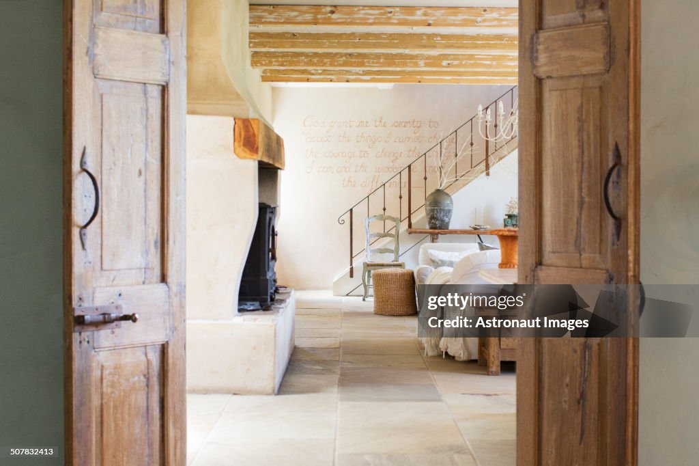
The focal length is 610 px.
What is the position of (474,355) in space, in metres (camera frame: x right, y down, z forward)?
(1.01, 0.99, 4.90)

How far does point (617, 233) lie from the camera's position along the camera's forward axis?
1.90 metres

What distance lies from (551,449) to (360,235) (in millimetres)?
7217

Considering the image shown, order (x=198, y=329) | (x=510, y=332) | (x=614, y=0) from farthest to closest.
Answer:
(x=510, y=332)
(x=198, y=329)
(x=614, y=0)

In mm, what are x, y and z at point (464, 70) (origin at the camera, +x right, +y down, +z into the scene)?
(1384, -1951, 7293)

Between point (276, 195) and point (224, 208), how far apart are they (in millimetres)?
1385

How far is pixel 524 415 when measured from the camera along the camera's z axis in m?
2.12

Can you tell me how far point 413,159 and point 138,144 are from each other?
24.5 feet

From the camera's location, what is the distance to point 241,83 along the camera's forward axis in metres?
4.32

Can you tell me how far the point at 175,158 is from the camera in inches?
80.8

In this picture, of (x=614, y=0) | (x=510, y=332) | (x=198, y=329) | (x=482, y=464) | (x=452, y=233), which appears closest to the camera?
(x=614, y=0)

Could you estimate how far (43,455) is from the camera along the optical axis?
76.2 inches

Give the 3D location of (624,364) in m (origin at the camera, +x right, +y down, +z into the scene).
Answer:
(0.87, 0.41, 1.91)

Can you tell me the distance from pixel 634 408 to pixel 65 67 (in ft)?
6.67

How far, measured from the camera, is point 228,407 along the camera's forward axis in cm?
375

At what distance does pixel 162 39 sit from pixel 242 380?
8.44 feet

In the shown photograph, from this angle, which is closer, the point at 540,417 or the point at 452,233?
the point at 540,417

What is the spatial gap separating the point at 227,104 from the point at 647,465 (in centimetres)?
309

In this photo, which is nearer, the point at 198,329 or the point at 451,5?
the point at 198,329

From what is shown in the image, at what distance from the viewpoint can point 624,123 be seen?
6.15 ft

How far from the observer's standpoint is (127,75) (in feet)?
6.37

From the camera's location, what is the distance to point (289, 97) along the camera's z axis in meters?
9.20
